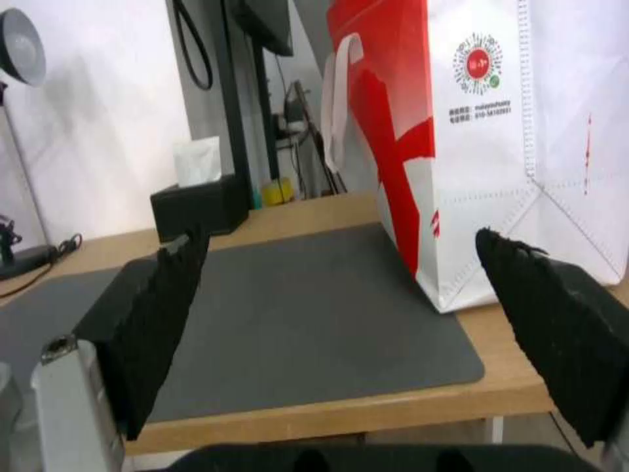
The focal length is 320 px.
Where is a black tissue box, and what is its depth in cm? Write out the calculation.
Location: (215, 205)
Opposite edges: (154, 218), (248, 200)
Size in the image = √((248 − 154)² + (218 − 200)²) = 96 px
Real size ≈ 23.4 cm
Depth = focal length × real size ÷ size in the image = 320 × 23.4 ÷ 96 = 78.0 cm
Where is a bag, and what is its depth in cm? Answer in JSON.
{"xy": [490, 122], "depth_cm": 31.6}
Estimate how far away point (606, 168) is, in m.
0.320
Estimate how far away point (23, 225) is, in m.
0.957
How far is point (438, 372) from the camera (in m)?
0.302
